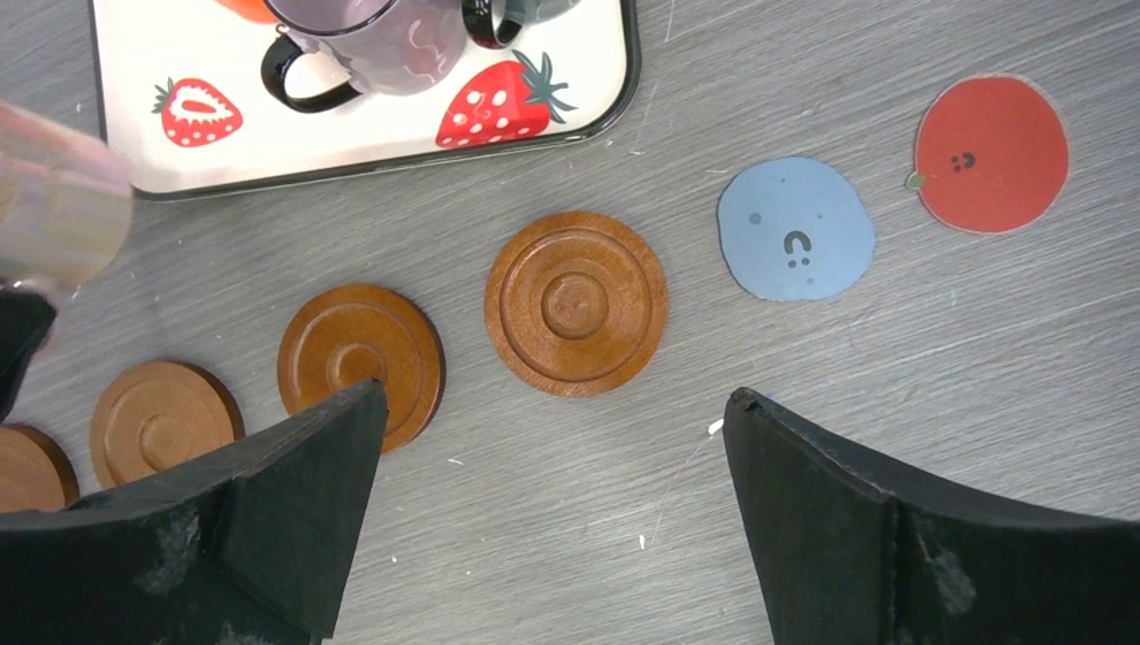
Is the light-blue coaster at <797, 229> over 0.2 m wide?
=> No.
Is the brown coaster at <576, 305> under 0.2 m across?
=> Yes.
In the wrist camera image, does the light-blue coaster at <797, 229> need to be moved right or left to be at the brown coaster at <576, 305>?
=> left
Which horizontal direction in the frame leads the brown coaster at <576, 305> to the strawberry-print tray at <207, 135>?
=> left
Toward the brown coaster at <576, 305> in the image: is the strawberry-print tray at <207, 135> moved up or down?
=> down
